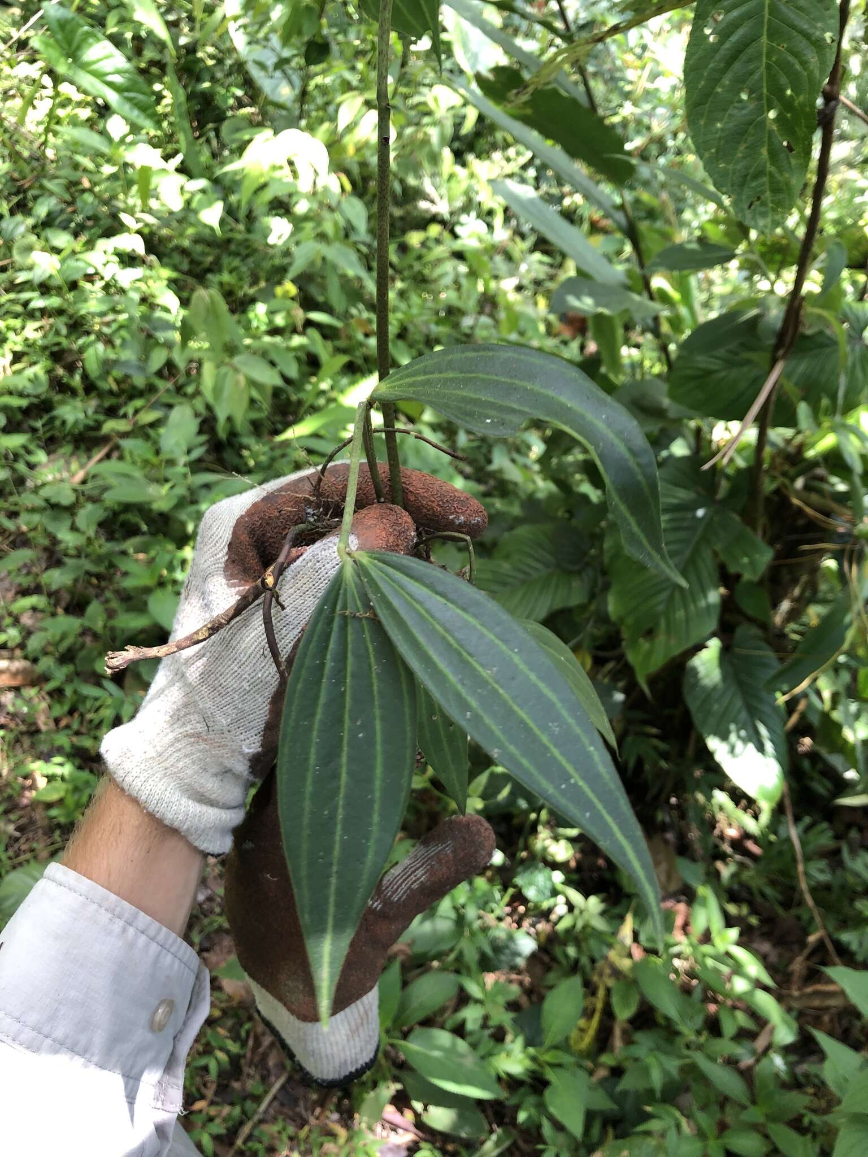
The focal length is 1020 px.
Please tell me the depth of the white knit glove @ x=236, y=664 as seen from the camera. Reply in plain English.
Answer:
Looks like 339 mm.
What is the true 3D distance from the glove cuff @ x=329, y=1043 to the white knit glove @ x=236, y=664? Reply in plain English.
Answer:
Best guess: 175 mm.
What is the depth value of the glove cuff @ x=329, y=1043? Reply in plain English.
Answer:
Roughly 410 mm.
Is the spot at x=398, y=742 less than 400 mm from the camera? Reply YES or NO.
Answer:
YES.
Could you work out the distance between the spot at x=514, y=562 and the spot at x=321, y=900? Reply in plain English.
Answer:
Around 381 mm.
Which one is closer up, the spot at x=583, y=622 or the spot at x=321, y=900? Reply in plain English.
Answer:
Closer: the spot at x=321, y=900
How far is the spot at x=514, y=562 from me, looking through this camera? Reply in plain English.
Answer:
About 583 mm from the camera.
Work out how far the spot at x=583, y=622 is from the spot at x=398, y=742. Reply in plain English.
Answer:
approx 370 mm
